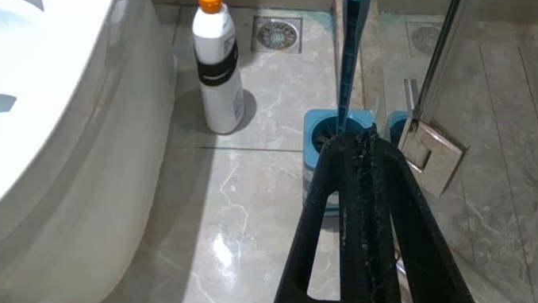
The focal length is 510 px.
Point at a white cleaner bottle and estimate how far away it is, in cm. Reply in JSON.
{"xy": [213, 28], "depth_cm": 66.3}
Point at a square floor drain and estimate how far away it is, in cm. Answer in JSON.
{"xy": [277, 29], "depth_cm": 93.5}
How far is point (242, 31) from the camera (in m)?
0.93
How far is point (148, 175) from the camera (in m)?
0.74
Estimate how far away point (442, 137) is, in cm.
48.1
